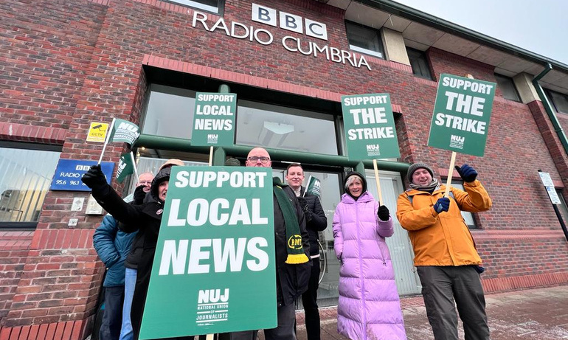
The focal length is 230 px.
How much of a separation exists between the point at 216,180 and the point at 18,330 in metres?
3.08

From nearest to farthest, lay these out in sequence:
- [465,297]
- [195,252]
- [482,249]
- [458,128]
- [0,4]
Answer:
[195,252], [465,297], [458,128], [0,4], [482,249]

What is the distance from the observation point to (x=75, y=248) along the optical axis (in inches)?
115

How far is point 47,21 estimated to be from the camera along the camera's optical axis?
3.95m

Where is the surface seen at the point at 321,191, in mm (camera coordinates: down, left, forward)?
(438, -777, 4762)

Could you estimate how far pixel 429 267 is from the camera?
219cm

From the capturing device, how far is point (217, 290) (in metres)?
1.31

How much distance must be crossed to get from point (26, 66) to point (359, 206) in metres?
5.31

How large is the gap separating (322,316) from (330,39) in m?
6.04

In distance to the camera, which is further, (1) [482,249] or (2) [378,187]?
(1) [482,249]

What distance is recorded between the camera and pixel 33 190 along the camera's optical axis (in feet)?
10.7

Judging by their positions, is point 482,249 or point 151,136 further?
point 482,249

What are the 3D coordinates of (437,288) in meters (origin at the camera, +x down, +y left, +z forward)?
(1.07, -1.39, 2.11)

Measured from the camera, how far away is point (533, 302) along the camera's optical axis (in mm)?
4145

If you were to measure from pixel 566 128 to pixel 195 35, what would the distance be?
11.7 meters

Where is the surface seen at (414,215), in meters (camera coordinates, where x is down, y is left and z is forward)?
(0.44, -1.25, 2.22)

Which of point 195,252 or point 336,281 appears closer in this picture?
point 195,252

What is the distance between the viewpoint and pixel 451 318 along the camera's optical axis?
202 cm

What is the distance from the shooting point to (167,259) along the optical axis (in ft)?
4.34

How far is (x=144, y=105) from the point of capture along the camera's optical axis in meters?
4.28

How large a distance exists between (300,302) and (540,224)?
663 centimetres

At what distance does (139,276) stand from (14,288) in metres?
2.49

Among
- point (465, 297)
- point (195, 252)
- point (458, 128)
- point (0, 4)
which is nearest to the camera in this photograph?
point (195, 252)
